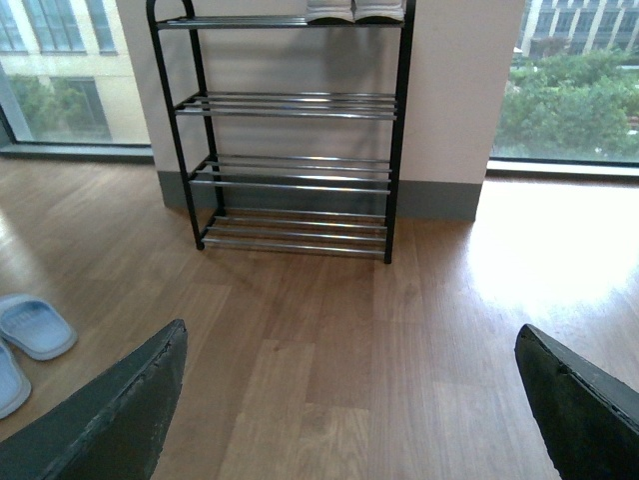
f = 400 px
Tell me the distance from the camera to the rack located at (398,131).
802 mm.
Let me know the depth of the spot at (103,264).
940 mm.
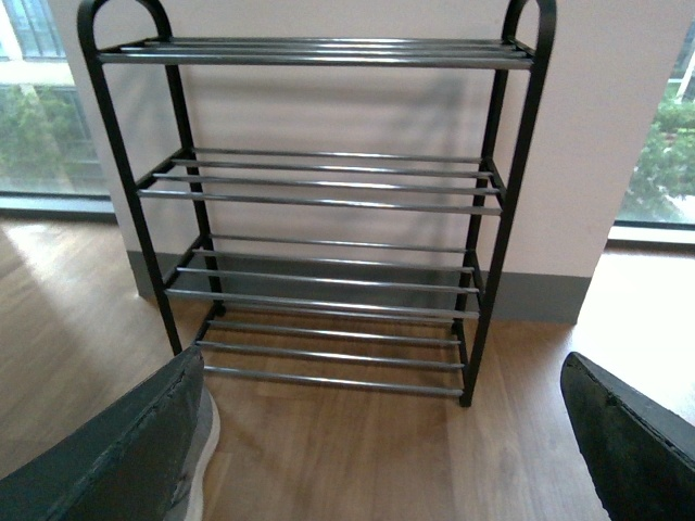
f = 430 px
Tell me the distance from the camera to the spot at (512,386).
728 mm.
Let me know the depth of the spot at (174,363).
90 mm.
